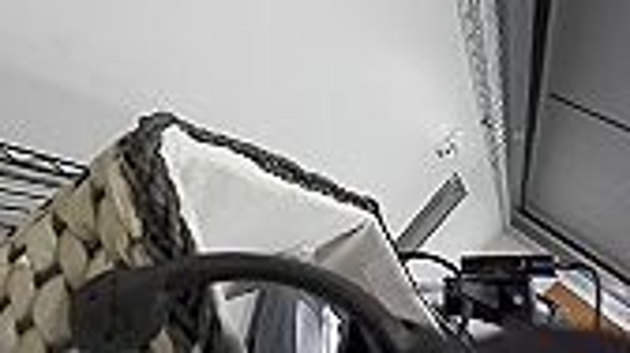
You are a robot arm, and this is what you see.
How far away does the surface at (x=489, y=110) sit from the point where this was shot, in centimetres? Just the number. 134.1
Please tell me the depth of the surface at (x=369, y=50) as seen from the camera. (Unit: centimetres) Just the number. 77.5
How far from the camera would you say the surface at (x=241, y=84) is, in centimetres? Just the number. 61.8
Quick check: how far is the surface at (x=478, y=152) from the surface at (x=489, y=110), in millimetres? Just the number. 300
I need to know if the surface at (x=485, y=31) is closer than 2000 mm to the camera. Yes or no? Yes.
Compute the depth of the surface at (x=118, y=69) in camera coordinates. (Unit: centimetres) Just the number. 47.9
